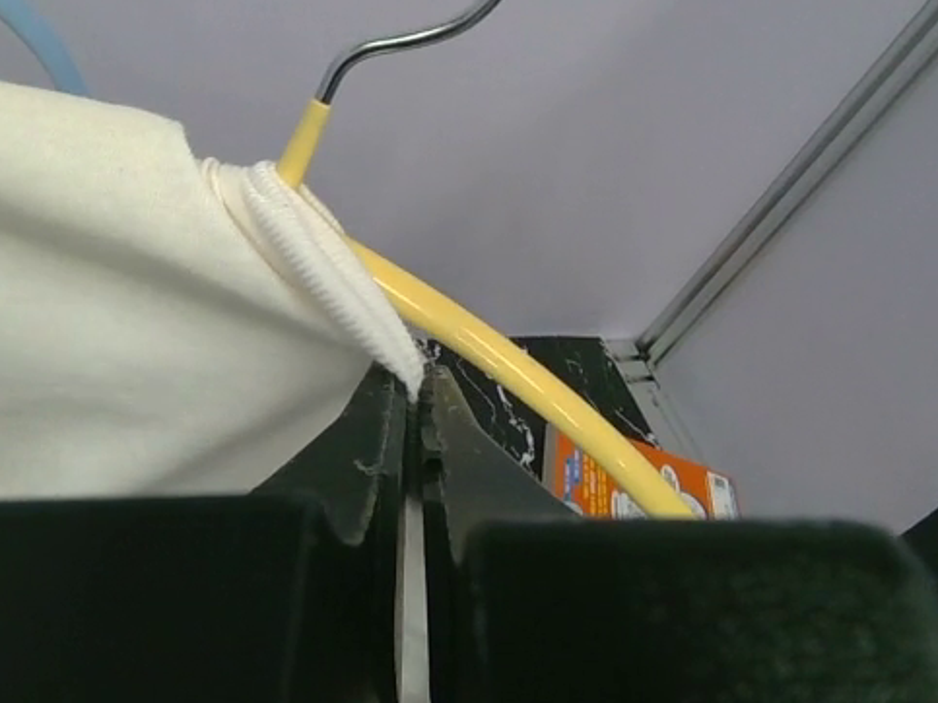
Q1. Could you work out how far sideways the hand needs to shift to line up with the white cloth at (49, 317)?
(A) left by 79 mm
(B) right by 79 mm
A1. A

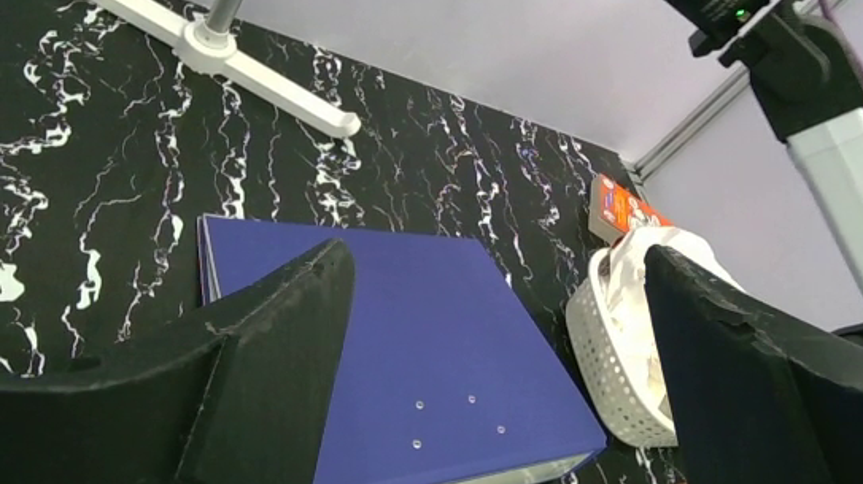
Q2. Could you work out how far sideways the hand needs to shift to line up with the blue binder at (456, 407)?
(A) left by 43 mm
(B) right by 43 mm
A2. A

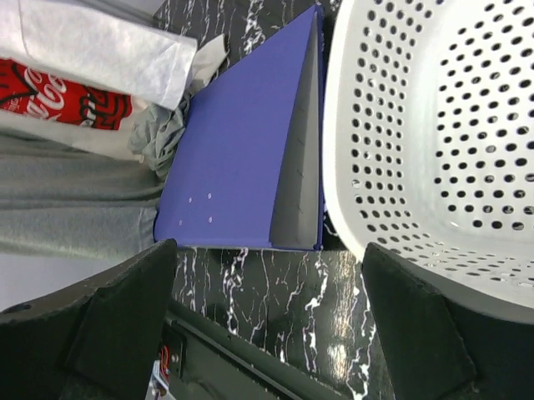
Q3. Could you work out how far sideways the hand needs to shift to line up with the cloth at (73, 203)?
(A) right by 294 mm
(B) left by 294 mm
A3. B

